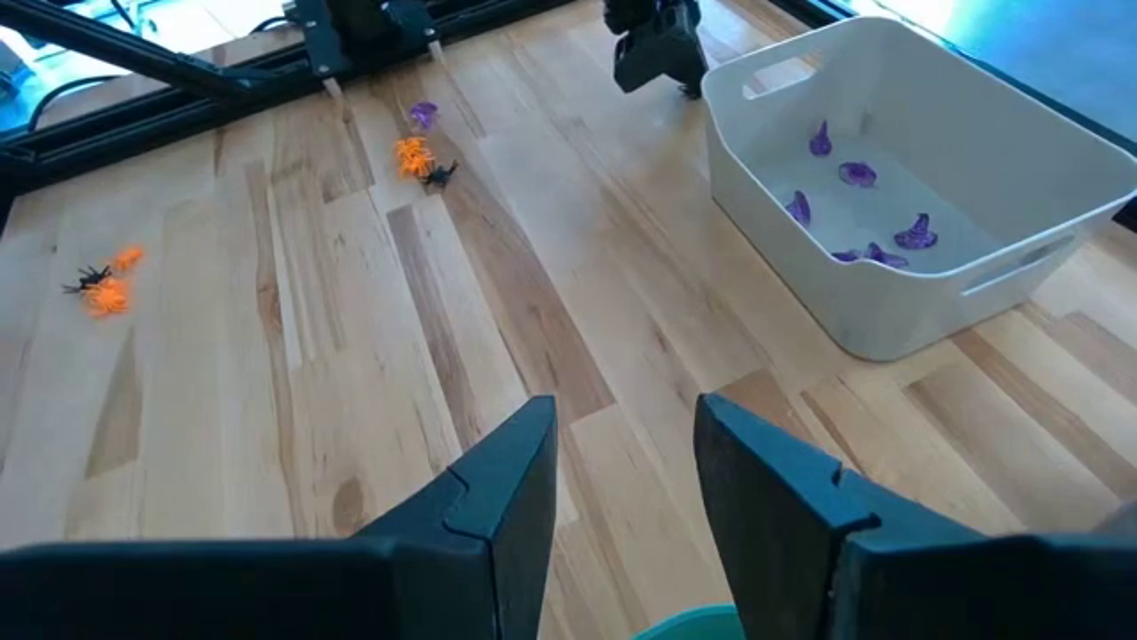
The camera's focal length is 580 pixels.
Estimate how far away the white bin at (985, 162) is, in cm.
33.7
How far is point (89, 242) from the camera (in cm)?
47.2
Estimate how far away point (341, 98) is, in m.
0.553
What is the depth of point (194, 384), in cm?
36.8
